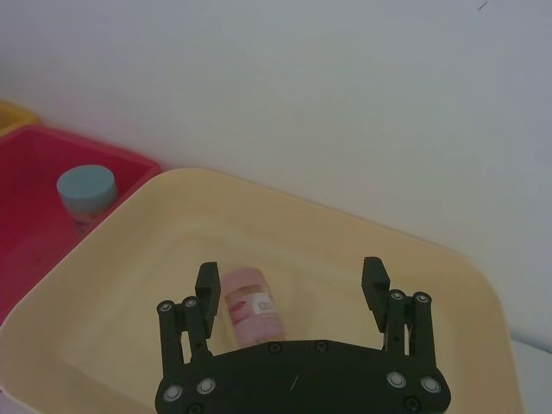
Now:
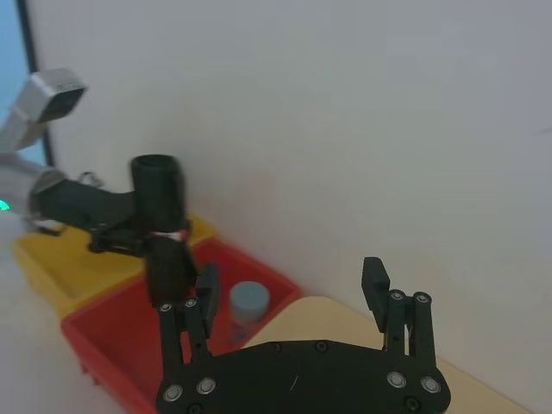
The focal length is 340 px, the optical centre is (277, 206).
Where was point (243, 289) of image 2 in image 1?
[78, 176]
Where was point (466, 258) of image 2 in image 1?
[338, 73]
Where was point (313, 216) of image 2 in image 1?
[150, 62]
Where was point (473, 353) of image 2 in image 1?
[357, 190]
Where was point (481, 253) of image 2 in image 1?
[355, 61]
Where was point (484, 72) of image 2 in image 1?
out of view
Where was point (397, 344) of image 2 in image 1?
on the gripper
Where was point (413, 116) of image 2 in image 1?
out of view
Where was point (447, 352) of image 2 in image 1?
[332, 197]
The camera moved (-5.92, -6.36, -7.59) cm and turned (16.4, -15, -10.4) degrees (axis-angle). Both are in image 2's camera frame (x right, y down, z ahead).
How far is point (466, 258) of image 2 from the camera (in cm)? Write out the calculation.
Same point in image 1: (338, 73)
Lens distortion: small
Corrected for the turn = (338, 73) rotated by (-16.4, 15, 10.4) degrees = (445, 191)
Parallax in y = 191 - 258 = -67 px
Pixels from centre = 191 - 206 = -15 px
Depth = (focal length * move down - pixels from centre * move ahead) / parallax = (340 * (-6.36) - (-15) * (-7.59)) / (-67) = (-2162.4 - 113.85) / (-67) = -2276.25 / (-67) = 34.0 cm
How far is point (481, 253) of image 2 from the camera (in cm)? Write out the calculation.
Same point in image 1: (355, 61)
Lens distortion: small
Corrected for the turn = (355, 61) rotated by (-16.4, 15, 10.4) degrees = (465, 182)
Parallax in y = 182 - 253 = -71 px
Pixels from centre = 182 - 206 = -24 px
Depth = (focal length * move down - pixels from centre * move ahead) / parallax = (340 * (-6.36) - (-24) * (-7.59)) / (-71) = (-2162.4 - 182.16) / (-71) = -2344.56 / (-71) = 33.0 cm
